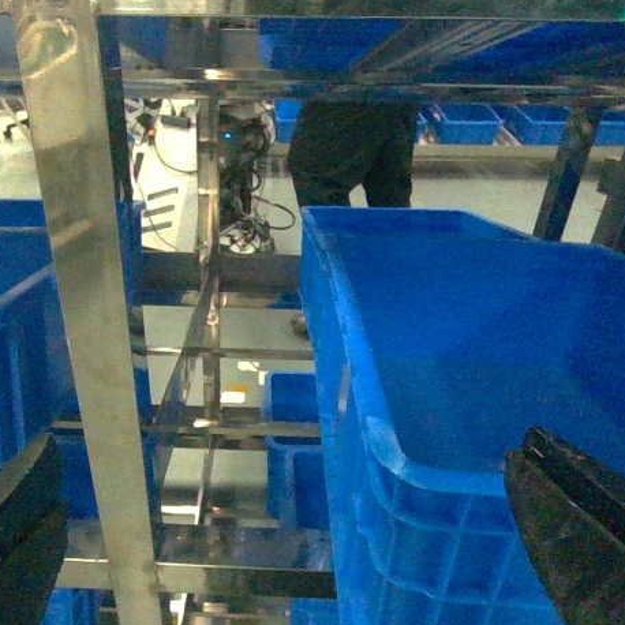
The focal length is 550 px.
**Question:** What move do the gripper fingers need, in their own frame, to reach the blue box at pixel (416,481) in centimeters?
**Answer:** 6.7 cm right, 11.8 cm down, 9.6 cm forward

